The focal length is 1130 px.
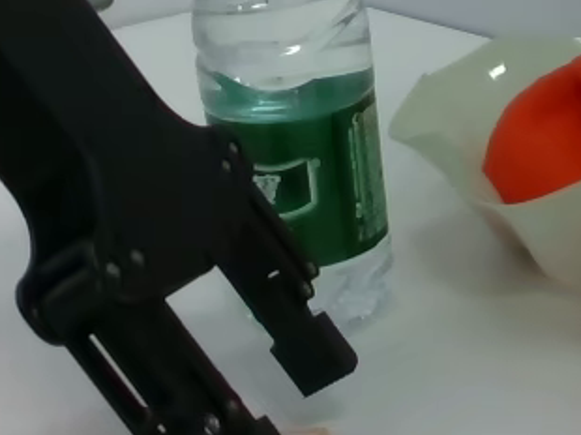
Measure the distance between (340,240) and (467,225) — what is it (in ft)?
0.339

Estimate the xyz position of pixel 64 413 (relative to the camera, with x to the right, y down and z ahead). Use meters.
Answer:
(-0.073, 0.063, 0.383)

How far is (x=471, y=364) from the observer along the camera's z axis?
0.377 meters

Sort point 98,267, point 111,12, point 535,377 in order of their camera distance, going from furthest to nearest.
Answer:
point 111,12
point 535,377
point 98,267

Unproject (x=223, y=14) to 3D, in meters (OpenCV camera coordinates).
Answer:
(-0.021, -0.065, 0.363)

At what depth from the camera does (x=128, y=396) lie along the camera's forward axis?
27.8 cm

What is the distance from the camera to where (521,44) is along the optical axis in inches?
20.11

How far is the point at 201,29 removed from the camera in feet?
1.226

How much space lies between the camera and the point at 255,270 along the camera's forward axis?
1.064 feet

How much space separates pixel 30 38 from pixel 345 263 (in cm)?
16.4

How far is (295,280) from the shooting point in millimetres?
326

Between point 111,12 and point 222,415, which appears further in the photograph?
point 111,12

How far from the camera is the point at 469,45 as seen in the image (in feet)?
2.369

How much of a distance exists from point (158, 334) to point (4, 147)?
0.055 meters

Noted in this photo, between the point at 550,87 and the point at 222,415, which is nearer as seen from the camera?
the point at 222,415

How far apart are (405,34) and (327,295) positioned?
404 mm

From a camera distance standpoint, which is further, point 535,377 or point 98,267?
point 535,377

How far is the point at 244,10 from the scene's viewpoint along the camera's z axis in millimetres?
359

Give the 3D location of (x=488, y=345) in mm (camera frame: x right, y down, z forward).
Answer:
(67, 44, 385)

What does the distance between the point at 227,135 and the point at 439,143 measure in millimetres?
155

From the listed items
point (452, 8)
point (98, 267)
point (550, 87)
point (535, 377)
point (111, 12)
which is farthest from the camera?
point (111, 12)

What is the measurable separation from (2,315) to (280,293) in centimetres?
16.8

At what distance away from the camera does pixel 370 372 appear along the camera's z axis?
380 mm
